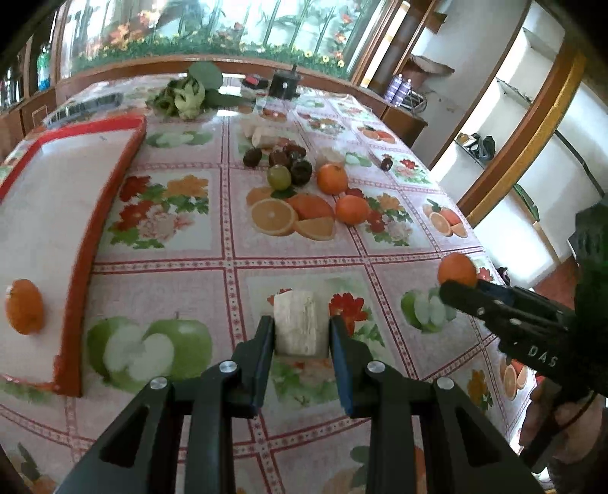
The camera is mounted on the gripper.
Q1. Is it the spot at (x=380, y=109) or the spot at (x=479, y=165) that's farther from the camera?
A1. The spot at (x=380, y=109)

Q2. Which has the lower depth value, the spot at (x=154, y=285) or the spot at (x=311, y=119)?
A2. The spot at (x=154, y=285)

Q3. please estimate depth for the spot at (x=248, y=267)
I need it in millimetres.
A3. About 166 millimeters

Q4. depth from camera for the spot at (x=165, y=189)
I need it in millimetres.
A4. About 181 millimeters

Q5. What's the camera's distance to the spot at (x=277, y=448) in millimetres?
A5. About 100 millimeters

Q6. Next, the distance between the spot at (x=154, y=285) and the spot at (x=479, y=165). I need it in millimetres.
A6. About 1448 millimeters

